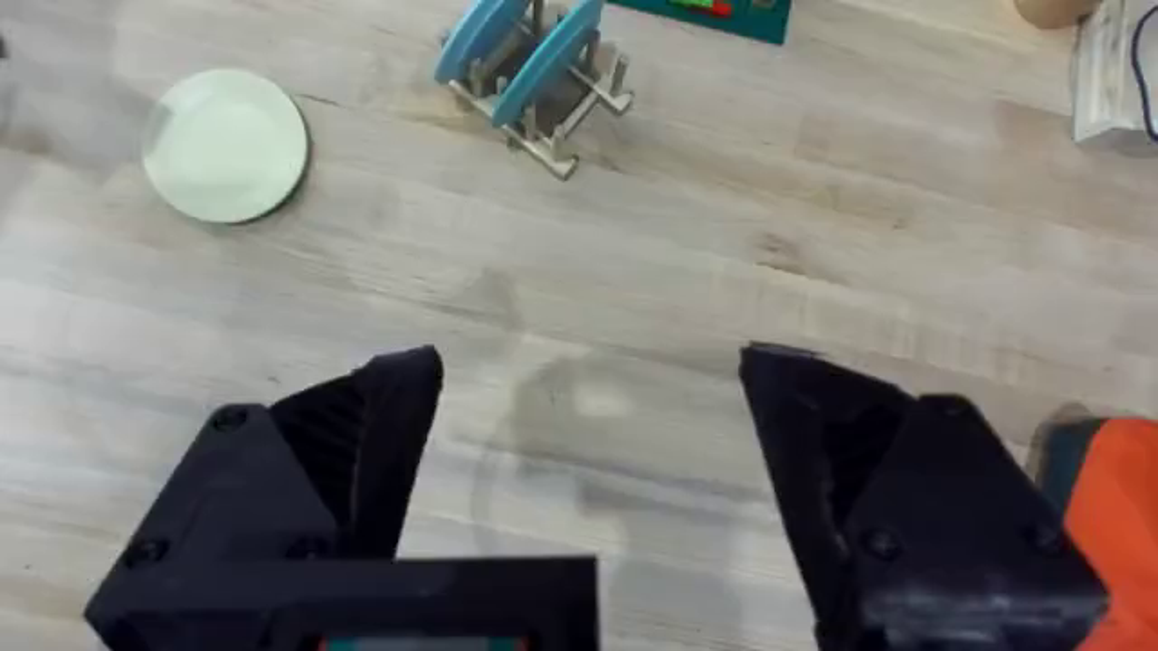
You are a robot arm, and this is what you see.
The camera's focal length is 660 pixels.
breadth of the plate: 0.12 m
